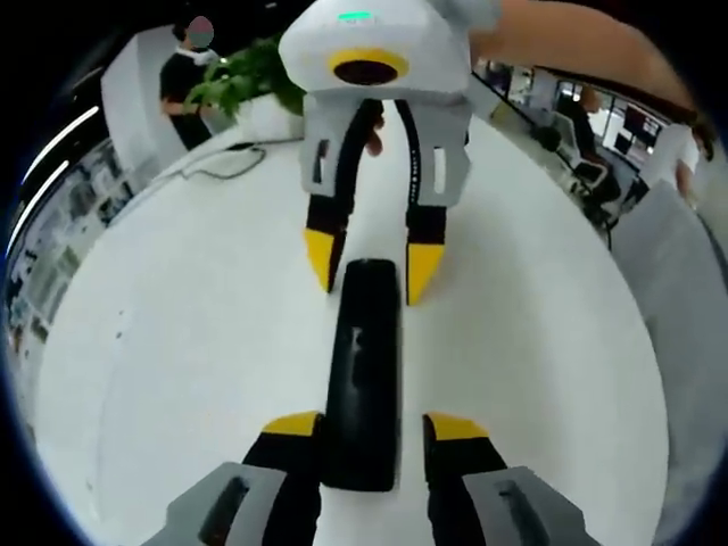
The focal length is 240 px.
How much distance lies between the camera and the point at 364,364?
13.4cm

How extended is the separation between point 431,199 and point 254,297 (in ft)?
0.514

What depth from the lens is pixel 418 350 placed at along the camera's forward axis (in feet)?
0.510

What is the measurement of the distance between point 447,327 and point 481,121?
0.788 metres

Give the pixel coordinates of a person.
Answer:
(182,80)

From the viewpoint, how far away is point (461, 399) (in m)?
0.134

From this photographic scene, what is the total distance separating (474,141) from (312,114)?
0.468 metres

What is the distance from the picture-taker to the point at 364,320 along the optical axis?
15.0 cm

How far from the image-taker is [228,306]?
18.0 centimetres

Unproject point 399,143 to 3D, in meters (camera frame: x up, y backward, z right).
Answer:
(0.280, -0.390, 0.045)

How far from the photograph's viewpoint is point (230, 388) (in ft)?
0.452

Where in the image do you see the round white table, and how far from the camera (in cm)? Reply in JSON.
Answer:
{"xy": [171, 341], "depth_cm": 15.7}

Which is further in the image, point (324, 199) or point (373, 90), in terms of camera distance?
point (324, 199)

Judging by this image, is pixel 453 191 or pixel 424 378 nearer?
pixel 453 191

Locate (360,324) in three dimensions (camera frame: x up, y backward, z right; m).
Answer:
(-0.020, -0.149, -0.010)

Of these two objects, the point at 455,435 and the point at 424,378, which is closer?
the point at 455,435

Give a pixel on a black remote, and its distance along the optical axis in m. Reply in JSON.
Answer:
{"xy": [363, 375], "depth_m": 0.130}

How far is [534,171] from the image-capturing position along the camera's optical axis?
34.5 cm

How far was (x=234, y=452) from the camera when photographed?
0.364ft

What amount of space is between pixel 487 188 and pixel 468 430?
12.22 inches
